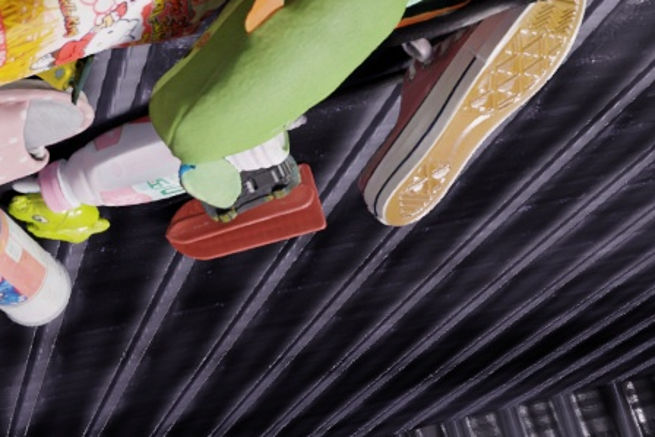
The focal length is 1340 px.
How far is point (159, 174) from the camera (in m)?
1.02
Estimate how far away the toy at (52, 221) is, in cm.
116.6
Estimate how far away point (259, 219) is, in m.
1.21
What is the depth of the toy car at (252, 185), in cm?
119.0
